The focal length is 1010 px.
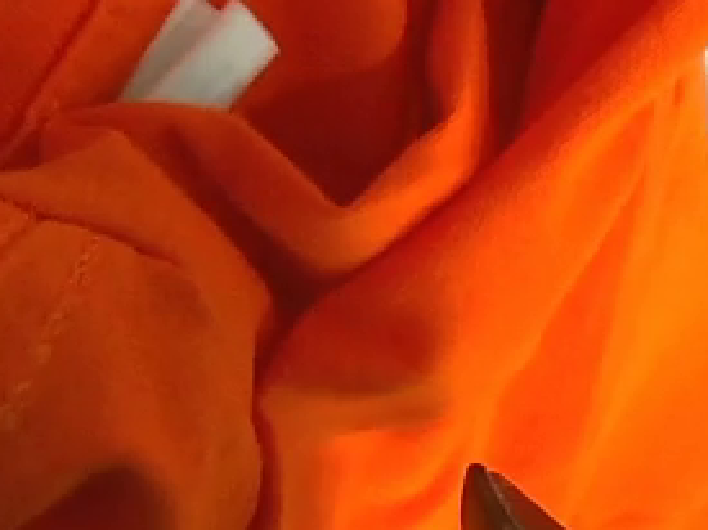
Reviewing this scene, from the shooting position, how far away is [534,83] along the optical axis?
15.2 cm

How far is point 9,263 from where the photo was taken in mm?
100

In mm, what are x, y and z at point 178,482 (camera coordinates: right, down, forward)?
(-19, 24, 109)

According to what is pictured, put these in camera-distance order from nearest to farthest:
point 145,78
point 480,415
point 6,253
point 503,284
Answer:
point 6,253 → point 145,78 → point 503,284 → point 480,415

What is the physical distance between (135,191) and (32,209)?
0.039ft

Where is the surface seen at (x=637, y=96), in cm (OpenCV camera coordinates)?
(4.0, -2.3, 14.7)

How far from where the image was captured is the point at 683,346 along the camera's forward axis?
0.783 ft

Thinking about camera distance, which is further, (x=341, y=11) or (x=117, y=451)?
(x=341, y=11)

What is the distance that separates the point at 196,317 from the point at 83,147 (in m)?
0.022

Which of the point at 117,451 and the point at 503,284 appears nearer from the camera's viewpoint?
the point at 117,451

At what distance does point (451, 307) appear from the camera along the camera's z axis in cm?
13.8

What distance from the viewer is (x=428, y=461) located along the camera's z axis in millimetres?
158

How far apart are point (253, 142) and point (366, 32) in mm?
27

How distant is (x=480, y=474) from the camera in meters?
0.140

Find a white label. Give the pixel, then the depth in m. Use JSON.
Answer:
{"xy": [196, 47], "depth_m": 0.126}

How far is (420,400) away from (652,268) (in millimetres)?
90

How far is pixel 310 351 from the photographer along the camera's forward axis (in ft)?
0.433

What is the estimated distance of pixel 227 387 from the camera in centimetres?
11.9
